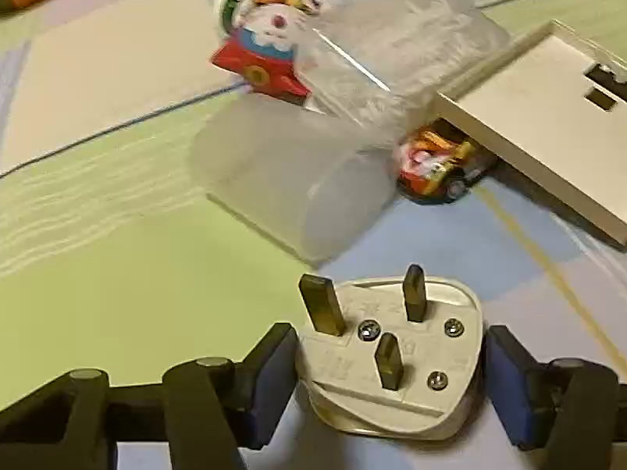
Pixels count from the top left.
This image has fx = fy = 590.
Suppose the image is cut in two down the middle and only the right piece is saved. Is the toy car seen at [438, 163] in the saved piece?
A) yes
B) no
A)
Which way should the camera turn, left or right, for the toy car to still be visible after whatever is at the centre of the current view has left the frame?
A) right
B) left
A)
